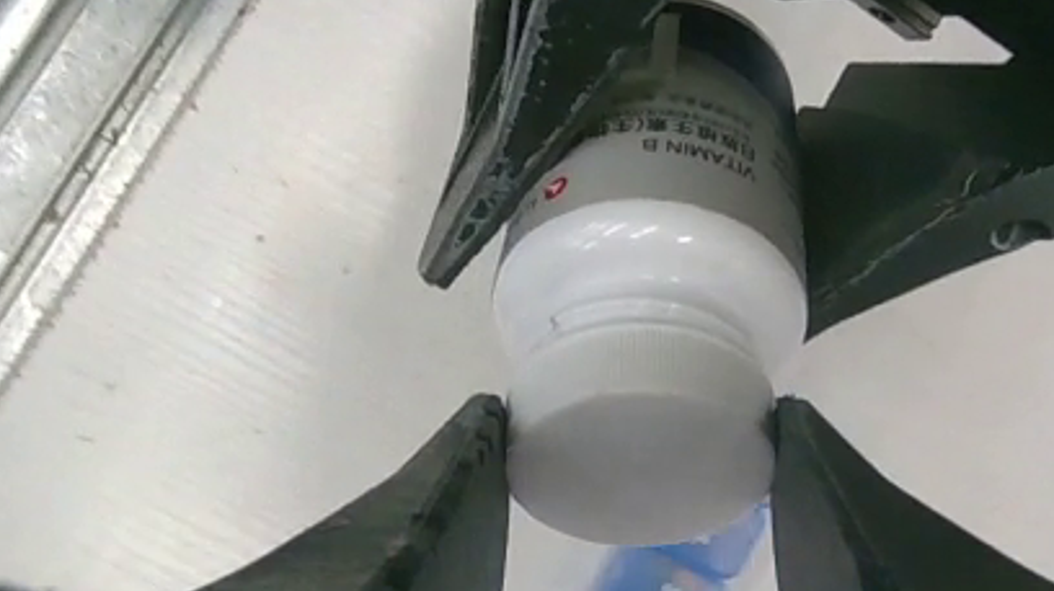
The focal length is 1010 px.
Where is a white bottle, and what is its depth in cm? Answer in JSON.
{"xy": [654, 259], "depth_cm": 14.5}
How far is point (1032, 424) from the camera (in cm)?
41.4
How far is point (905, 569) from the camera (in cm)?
8.6
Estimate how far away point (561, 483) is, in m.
0.146
